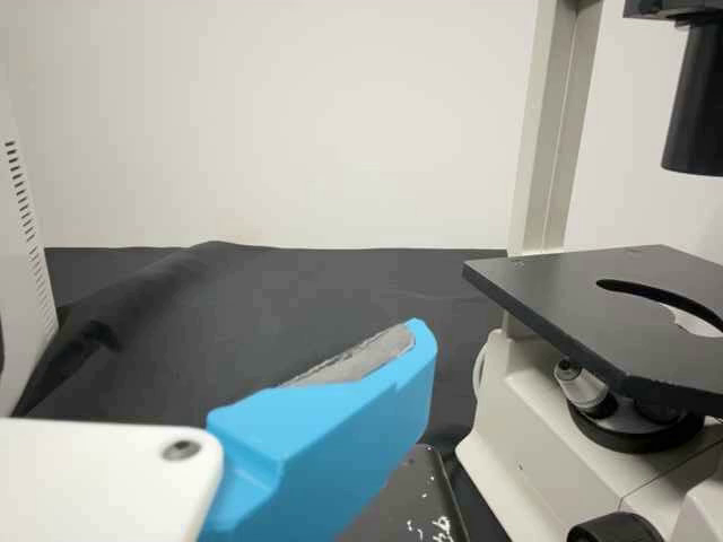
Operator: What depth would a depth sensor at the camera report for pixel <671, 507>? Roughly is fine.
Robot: Approx. 259 millimeters.
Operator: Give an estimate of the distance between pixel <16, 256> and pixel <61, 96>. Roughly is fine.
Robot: Approx. 521 millimeters.
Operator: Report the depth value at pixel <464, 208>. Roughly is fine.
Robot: Approx. 927 millimeters.
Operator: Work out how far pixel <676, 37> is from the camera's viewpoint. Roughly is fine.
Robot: Approx. 789 millimeters.
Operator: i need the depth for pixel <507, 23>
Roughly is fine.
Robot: Approx. 822 millimeters.
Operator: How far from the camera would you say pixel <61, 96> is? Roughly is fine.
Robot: Approx. 887 millimeters.
